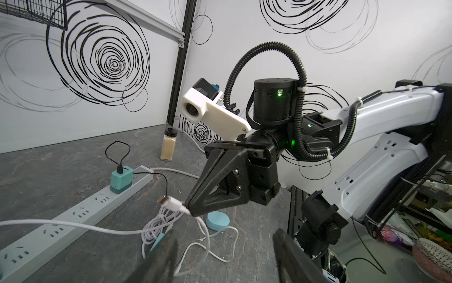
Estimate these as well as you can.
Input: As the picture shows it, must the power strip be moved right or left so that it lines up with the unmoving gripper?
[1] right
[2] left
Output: [1] right
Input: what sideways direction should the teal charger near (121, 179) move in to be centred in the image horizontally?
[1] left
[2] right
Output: [2] right
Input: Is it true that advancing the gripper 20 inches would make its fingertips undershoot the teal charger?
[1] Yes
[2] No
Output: [2] No
